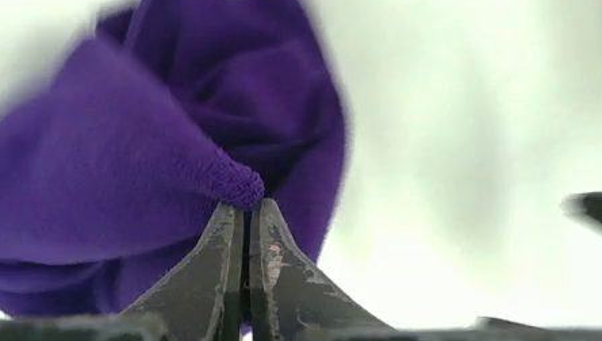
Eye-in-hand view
1. Distance from the heaped purple towel at (134, 177) to the spot at pixel (479, 294)?
About 27.3 cm.
2. Distance from the spot at pixel (448, 229) to the spot at pixel (375, 192)?
About 5.6 cm.
3. Distance from the spot at pixel (555, 104) to the spot at pixel (601, 305)?
About 14.4 cm.
4. Distance from the spot at pixel (342, 228) to the spot at pixel (259, 89)?
About 10.6 cm.
5. In this picture, how far from the camera is the spot at pixel (375, 192)?
About 35.7 cm from the camera.
6. From the camera's point of view, is the spot at pixel (342, 228) or the heaped purple towel at (134, 177) farther away?
The farther one is the spot at pixel (342, 228).
7. Find the depth of the spot at pixel (448, 229).
Its depth is about 37.6 cm.
8. distance camera the spot at pixel (555, 104)
About 39.1 cm.
